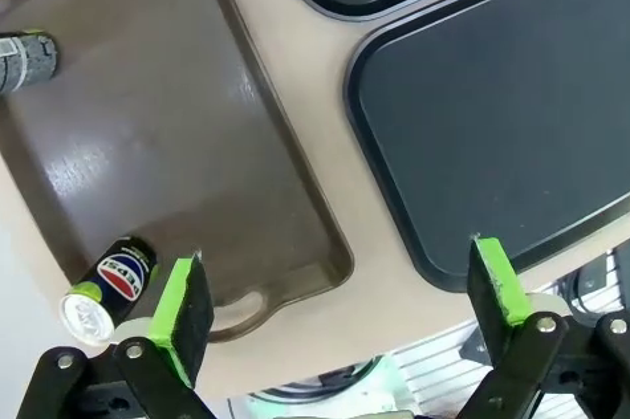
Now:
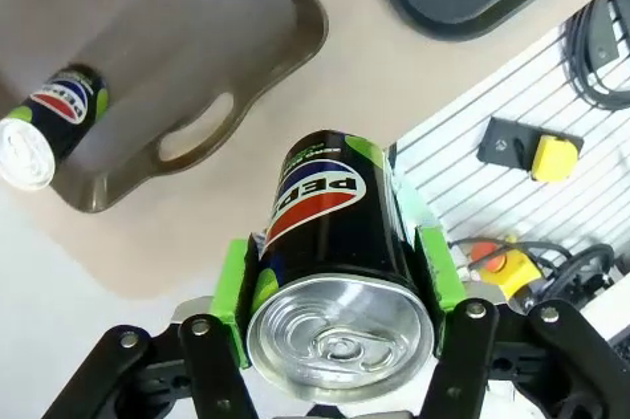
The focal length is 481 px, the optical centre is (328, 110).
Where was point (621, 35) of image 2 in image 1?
[613, 266]
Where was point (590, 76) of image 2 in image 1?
[575, 300]
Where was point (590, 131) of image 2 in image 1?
hidden
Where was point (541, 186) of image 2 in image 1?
hidden
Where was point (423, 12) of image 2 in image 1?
[434, 263]
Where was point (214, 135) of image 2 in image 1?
[241, 324]
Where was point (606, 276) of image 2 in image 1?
out of view
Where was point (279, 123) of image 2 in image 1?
[295, 322]
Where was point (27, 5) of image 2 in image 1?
[102, 173]
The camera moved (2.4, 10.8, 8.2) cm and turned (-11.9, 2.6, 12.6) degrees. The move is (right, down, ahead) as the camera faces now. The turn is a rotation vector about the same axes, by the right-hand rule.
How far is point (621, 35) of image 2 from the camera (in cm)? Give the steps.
Same point in image 1: (613, 266)
Lens distortion: too large to triangulate
Depth by eye ≈ 55.6 cm
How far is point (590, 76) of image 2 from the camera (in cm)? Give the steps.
Same point in image 1: (575, 300)
Lens distortion: too large to triangulate
Depth by eye ≈ 57.4 cm
